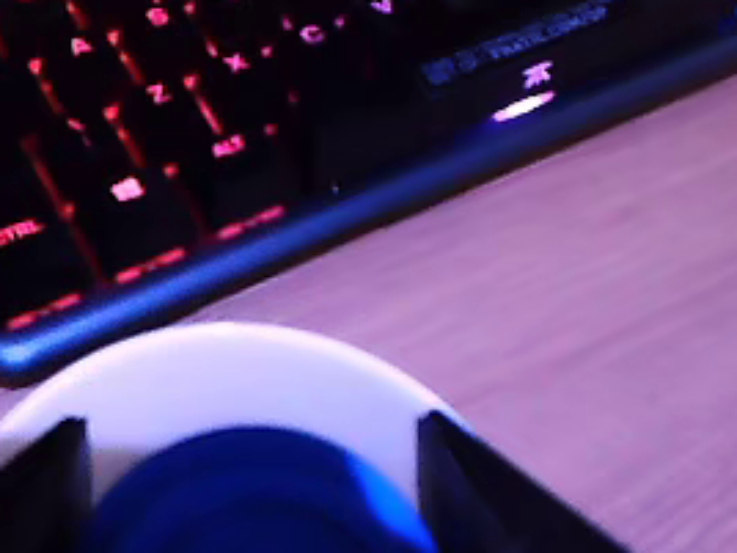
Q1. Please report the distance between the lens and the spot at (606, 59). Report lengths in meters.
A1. 0.29 m

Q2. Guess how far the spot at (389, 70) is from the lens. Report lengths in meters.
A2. 0.27 m

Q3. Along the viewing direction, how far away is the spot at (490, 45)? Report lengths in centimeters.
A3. 28 cm

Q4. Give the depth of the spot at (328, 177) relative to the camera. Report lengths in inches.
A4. 10 in

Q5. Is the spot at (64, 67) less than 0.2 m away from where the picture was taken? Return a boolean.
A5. False

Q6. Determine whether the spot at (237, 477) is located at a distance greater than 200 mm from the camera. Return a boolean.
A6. False

